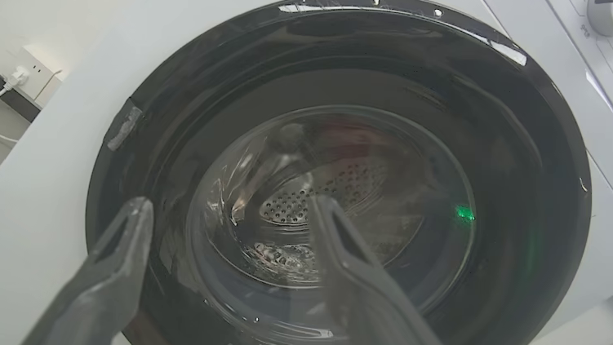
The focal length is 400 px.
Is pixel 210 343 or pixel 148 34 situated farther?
pixel 210 343

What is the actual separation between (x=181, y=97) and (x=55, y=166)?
6.58 inches

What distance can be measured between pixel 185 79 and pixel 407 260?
1.112ft

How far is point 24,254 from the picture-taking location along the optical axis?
0.423 metres

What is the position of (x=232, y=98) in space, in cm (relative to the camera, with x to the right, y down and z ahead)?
(-6.7, -6.8, 36.3)

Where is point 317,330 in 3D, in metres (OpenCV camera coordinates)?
(0.014, 0.204, 0.520)

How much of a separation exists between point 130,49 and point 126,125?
0.069m

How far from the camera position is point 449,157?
42.8 cm

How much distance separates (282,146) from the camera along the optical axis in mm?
442

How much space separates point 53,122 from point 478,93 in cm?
40.0

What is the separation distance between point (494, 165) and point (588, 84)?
144mm

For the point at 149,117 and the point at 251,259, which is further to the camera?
the point at 251,259

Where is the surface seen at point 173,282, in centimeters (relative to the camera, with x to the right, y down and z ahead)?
(-15.5, 13.0, 45.2)

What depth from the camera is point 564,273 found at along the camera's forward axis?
0.437 m

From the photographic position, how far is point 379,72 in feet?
1.227

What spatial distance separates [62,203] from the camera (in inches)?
15.82

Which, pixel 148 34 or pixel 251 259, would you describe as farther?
pixel 251 259

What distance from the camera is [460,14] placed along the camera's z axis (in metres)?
0.353

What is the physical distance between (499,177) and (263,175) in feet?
0.781

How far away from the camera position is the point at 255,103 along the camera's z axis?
14.66 inches

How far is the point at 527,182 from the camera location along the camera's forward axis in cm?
42.0
